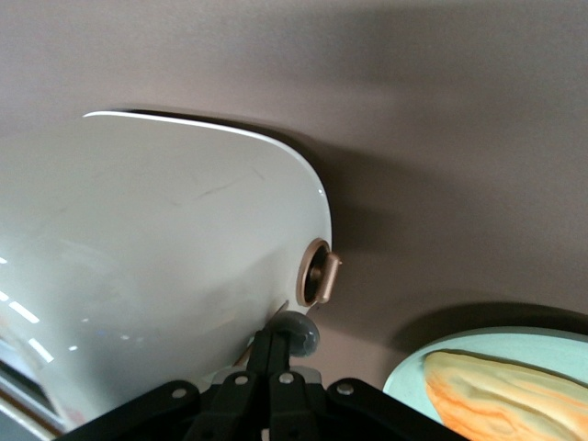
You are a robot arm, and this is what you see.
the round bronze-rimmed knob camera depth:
197 millimeters
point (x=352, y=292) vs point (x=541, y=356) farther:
Point (x=352, y=292)
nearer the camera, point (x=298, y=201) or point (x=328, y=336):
Point (x=298, y=201)
